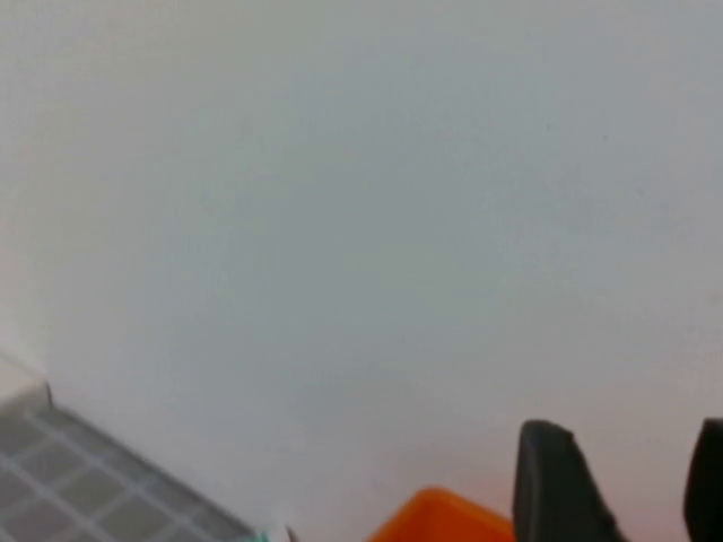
depth order point (x=389, y=199) vs point (x=452, y=76) - farther ... Point (x=389, y=199).
further back: point (x=331, y=331) or point (x=496, y=70) ... Point (x=331, y=331).
depth reading for point (x=312, y=457) ... 41 centimeters.
measured depth of point (x=42, y=93) ... 46 centimeters.
depth reading for point (x=682, y=219) ... 24 centimeters.
